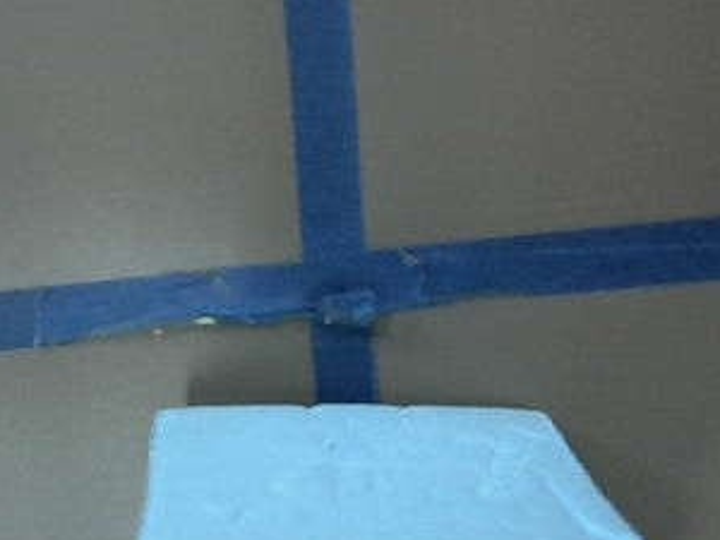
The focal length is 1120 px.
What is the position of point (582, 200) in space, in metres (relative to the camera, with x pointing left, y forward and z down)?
(-0.034, 0.176, -0.011)

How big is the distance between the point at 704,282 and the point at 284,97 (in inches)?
2.80

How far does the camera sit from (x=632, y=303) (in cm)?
17.8

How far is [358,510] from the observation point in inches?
5.64

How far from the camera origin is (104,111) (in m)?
0.176

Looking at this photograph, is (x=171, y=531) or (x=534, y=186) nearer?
(x=171, y=531)

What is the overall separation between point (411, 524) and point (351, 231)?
0.054 metres

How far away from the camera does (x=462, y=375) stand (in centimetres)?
18.0

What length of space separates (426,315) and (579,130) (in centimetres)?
3.7

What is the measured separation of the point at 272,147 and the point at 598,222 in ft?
0.171

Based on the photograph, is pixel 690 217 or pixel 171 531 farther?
pixel 690 217

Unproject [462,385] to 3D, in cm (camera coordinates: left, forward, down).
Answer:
(-1.6, 18.0, 1.9)

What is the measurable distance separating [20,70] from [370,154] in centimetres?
5.7

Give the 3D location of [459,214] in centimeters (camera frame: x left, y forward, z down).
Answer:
(-1.5, 17.7, -0.9)

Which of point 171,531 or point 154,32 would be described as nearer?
point 171,531

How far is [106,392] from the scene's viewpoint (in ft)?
0.596

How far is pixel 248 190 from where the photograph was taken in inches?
6.98

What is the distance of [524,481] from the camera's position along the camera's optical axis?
0.513ft

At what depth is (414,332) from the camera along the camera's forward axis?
0.588ft

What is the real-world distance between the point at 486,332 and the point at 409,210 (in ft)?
0.076

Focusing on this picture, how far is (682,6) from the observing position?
172 mm
